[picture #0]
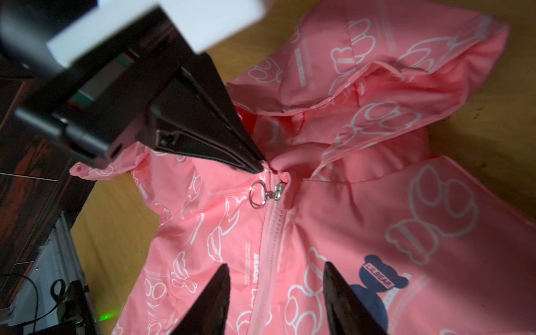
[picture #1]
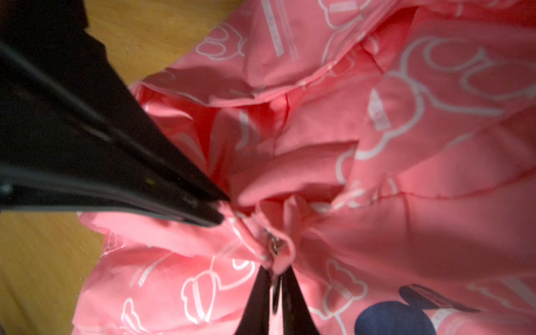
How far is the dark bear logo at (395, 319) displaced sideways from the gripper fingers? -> 7.0 centimeters right
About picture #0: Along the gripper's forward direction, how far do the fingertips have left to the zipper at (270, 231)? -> 5.5 centimeters
